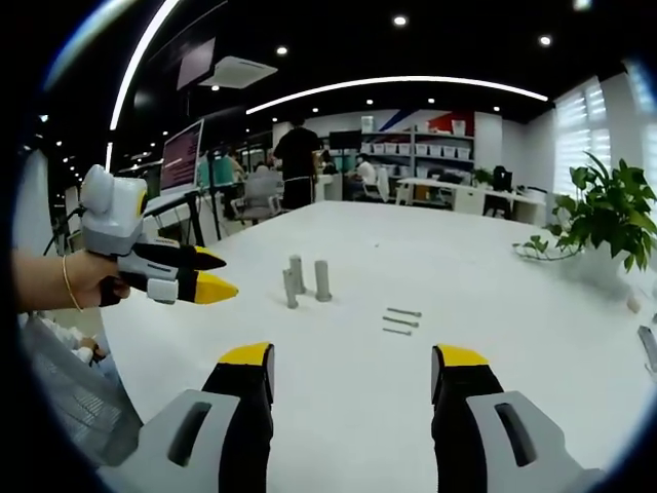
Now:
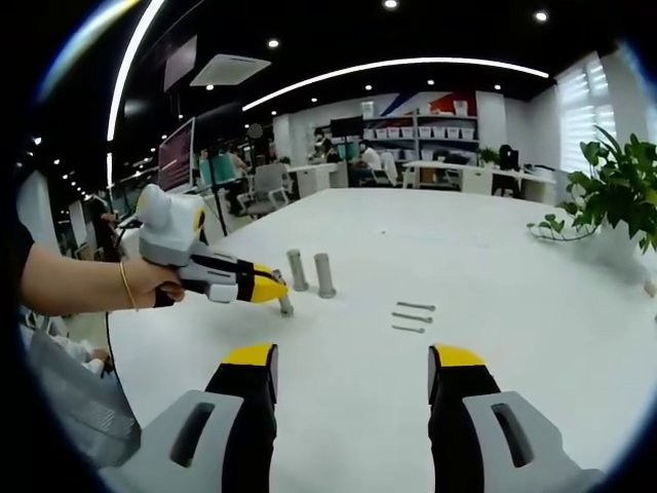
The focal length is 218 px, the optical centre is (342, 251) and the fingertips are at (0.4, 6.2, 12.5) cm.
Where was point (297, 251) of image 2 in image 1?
[298, 256]
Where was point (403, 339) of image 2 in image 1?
[393, 342]
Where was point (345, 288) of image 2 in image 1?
[340, 293]
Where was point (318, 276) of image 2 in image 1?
[317, 281]
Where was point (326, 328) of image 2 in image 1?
[322, 329]
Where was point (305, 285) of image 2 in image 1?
[303, 288]
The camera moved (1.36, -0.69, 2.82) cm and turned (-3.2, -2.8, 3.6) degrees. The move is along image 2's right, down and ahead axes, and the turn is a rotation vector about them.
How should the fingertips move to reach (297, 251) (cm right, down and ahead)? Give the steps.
In image 1: (298, 256)
Lens distortion: small
Corrected for the turn = (298, 256) rotated by (3.2, 2.8, -3.6) degrees = (309, 246)
Shift in x = 309 − 297 = 12 px
Pixels from centre = 309 − 342 = -33 px
Depth = (focal length × move right − pixels from centre × move ahead) ÷ shift = (218 × 1.36 − (-33) × 2.82) ÷ 12 = (296.48 − (-93.06)) ÷ 12 = 389.54 ÷ 12 = 32.5 cm
Right of the camera = (x − centre x) × depth ÷ focal length = (297 − 342) × 32.5 ÷ 218 = -6.7 cm
Down from the camera = (y − centre y) × depth ÷ focal length = (251 − 251) × 32.5 ÷ 218 = 0.0 cm
From the fingertips = (right, down, depth) − fingertips = (-6.7, 0.0, 32.5) − (0.4, 6.2, 12.5) = (-7.1, -6.2, 20.0) cm
Would the fingertips close on that exact spot? no
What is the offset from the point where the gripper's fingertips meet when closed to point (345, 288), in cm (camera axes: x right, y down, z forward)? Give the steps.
In image 1: (340, 293)
Lens distortion: small
Corrected for the turn = (340, 293) rotated by (3.2, 2.8, -3.6) degrees = (353, 280)
Shift in x = 353 − 345 = 8 px, too small to triangulate
Depth by eye ≈ 32.9 cm
Right of the camera = (x − centre x) × depth ÷ focal length = (345 − 342) × 32.9 ÷ 218 = 0.5 cm
Down from the camera = (y − centre y) × depth ÷ focal length = (288 − 251) × 32.9 ÷ 218 = 5.6 cm
From the fingertips = (right, down, depth) − fingertips = (0.5, 5.6, 32.9) − (0.4, 6.2, 12.5) = (0.1, -0.6, 20.4) cm
Would the fingertips close on that exact spot? no
